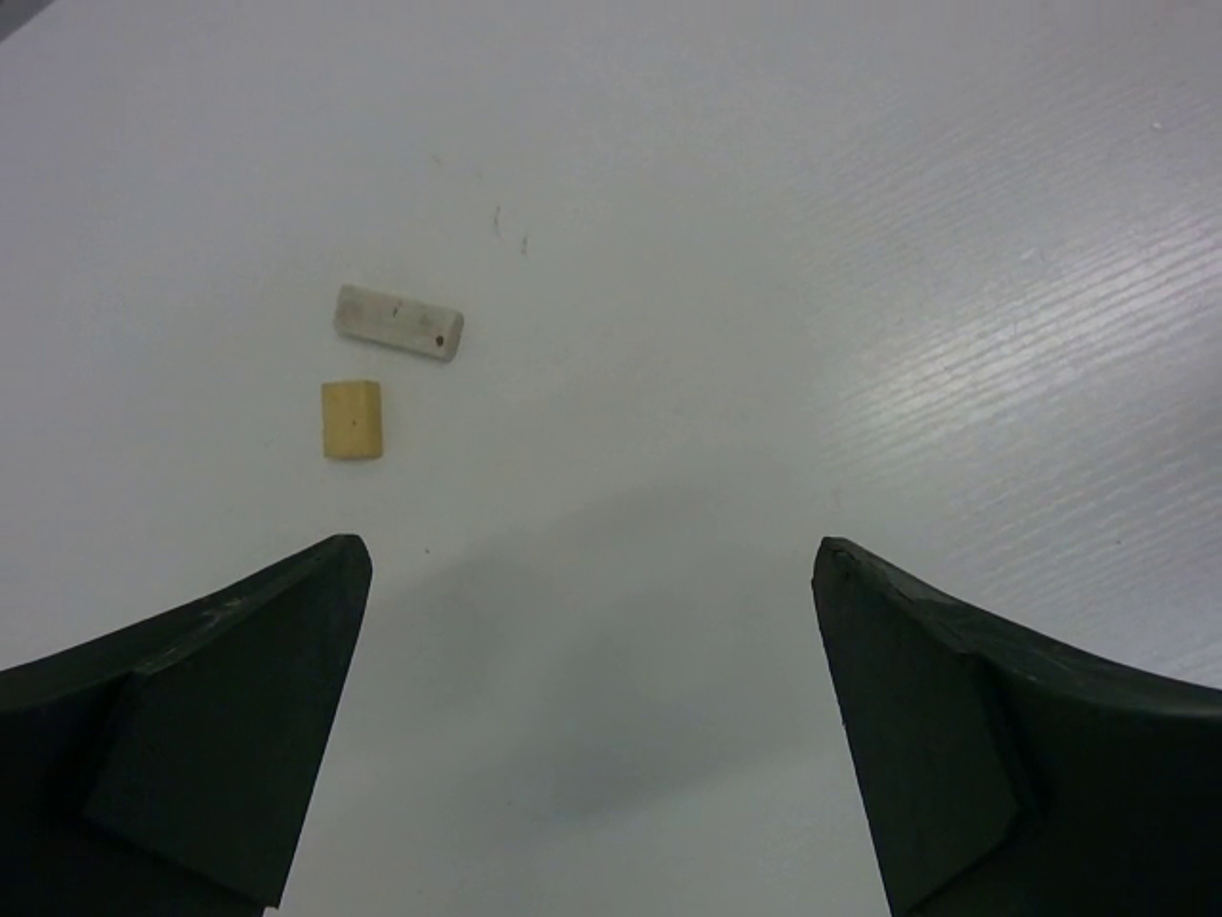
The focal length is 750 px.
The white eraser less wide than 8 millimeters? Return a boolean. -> false
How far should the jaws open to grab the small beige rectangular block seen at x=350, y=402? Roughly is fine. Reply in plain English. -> About 24 millimeters, judging by the image.
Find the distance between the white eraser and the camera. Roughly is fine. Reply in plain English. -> The white eraser sits about 311 millimeters away.
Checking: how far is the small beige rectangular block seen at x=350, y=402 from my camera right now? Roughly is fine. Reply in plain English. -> About 312 millimeters from the camera.
